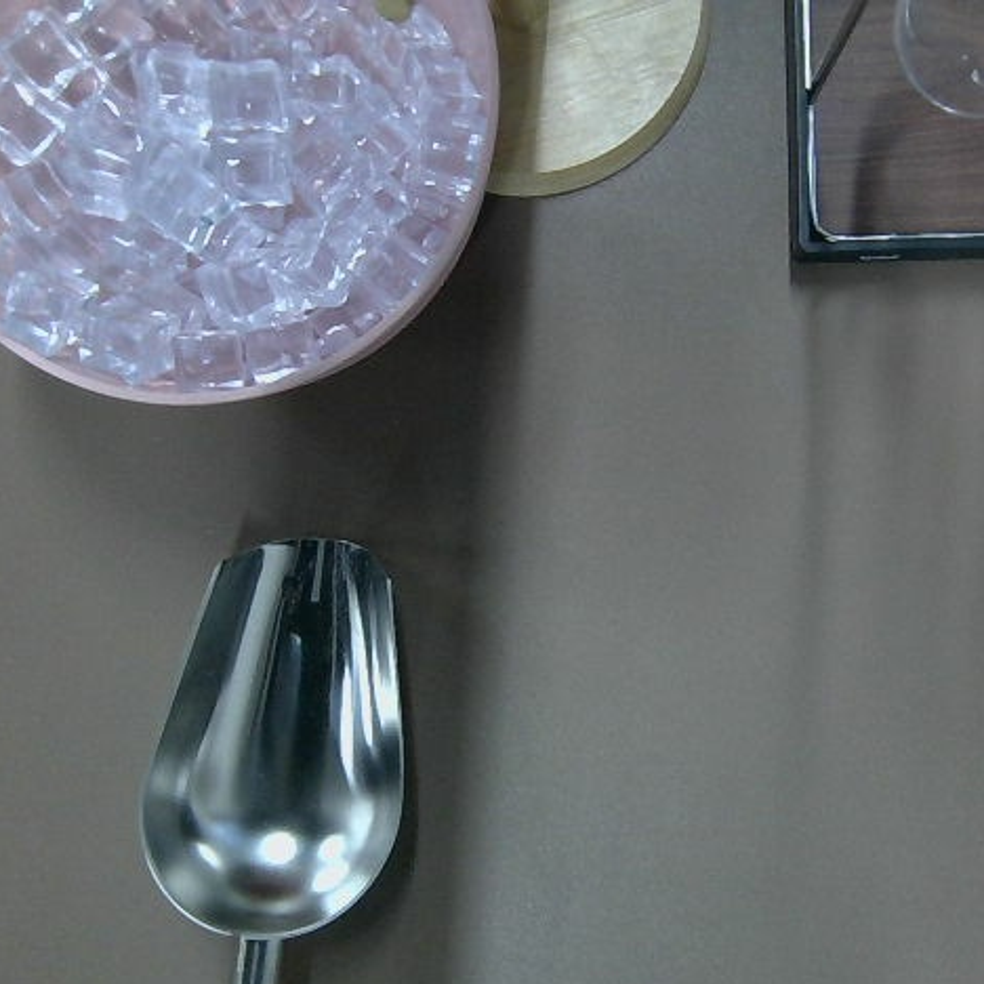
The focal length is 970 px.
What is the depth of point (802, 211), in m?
0.393
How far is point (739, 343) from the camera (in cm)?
40.0
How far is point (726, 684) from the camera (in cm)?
39.8
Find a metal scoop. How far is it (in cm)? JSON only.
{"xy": [276, 779], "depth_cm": 37.6}
